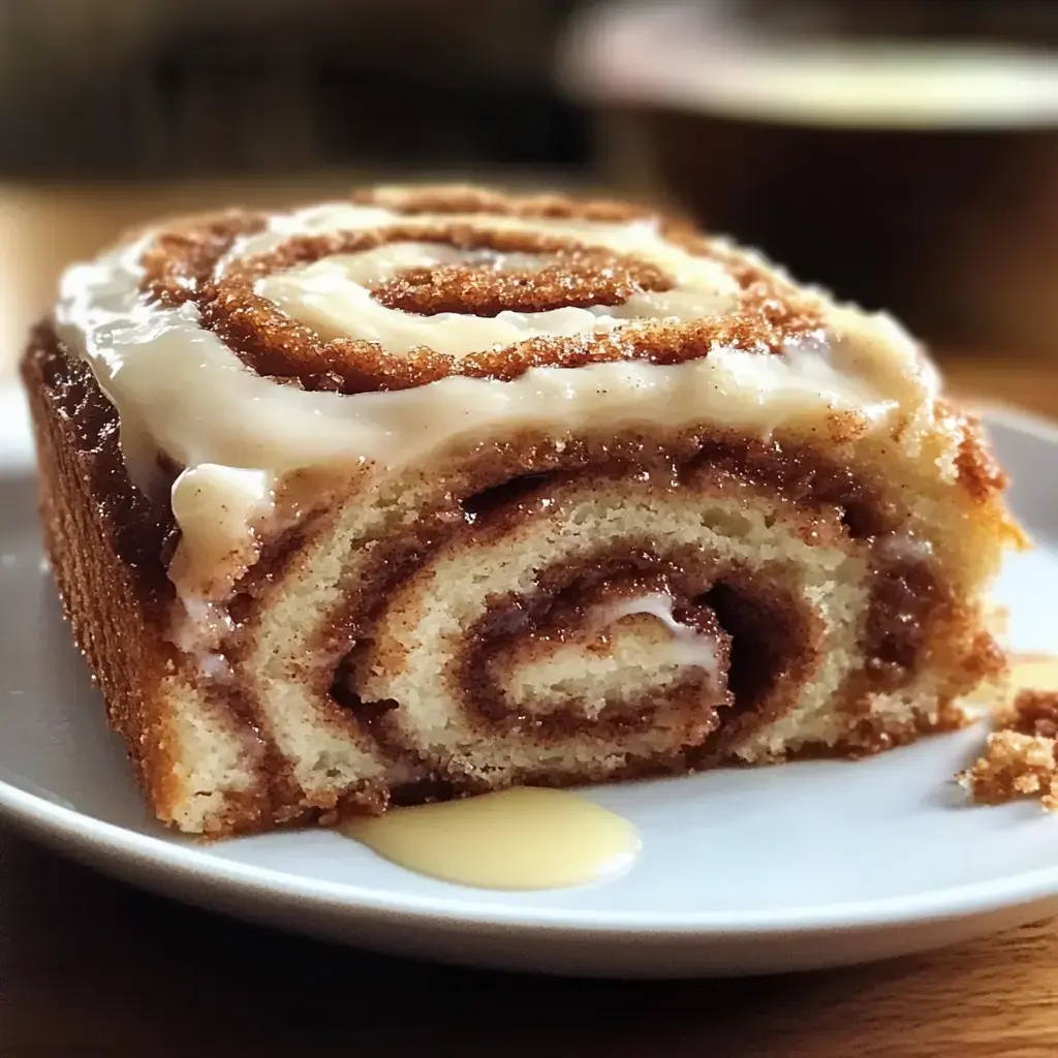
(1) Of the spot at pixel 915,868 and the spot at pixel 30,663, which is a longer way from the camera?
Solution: spot at pixel 30,663
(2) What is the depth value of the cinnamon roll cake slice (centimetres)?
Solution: 25
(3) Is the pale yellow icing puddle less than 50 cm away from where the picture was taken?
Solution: yes
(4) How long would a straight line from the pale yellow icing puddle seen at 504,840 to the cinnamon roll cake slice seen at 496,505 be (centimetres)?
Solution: 4
